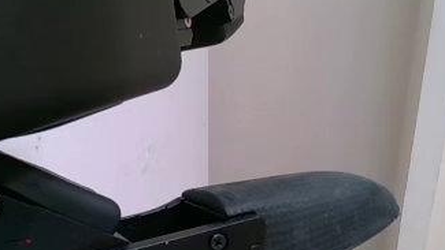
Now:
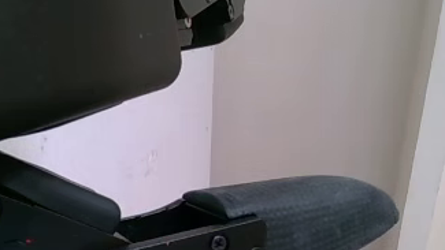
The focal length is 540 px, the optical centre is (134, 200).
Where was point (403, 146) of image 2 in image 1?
[400, 139]
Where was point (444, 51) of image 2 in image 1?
[438, 42]
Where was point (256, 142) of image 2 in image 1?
[254, 139]
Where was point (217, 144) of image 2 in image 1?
[214, 141]
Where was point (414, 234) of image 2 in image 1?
[414, 226]
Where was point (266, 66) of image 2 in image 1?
[261, 62]
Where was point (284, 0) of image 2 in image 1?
out of view
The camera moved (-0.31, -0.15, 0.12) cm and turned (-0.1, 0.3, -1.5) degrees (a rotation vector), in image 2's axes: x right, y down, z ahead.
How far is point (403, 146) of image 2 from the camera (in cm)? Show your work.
Same point in image 1: (400, 139)
Lens distortion: small
With the camera's turn undone = (400, 139) rotated by (0.1, -0.3, 1.5) degrees = (398, 145)
Disparity in x = 398 - 403 = -5 px, too small to triangulate
Depth: about 51.2 cm
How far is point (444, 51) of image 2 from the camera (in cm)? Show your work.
Same point in image 1: (438, 42)
Lens distortion: small
With the camera's turn undone = (438, 42) rotated by (0.1, -0.3, 1.5) degrees = (438, 49)
Disparity in x = 438 - 444 = -6 px, too small to triangulate
Depth: about 43.9 cm
